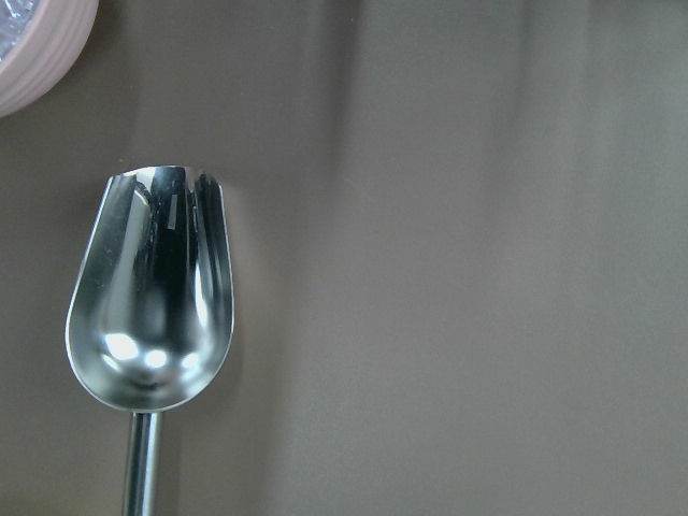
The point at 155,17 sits 12.1 inches from the camera.
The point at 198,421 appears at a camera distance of 12.7 inches.
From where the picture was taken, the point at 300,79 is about 12.1 inches away.
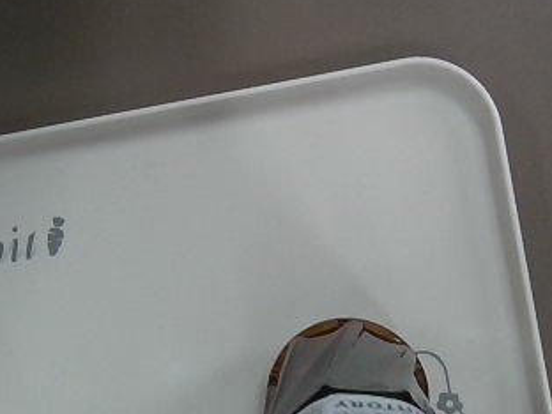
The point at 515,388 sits 13.2 inches from the camera.
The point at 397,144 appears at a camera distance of 13.5 inches.
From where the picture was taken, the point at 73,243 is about 14.0 inches away.
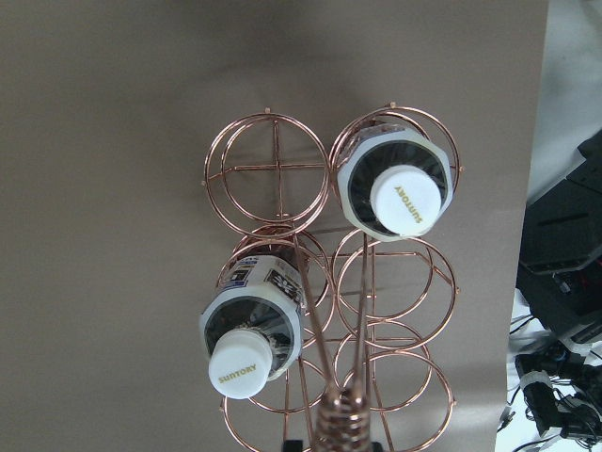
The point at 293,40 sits 14.3 inches from the camera.
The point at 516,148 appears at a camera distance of 16.0 inches.
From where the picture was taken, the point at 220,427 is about 19.8 inches away.
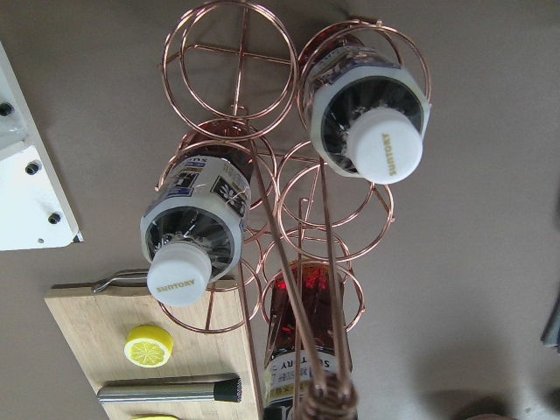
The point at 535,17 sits 13.2 inches from the camera.
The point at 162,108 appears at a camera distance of 14.9 inches.
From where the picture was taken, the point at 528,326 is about 21.1 inches away.
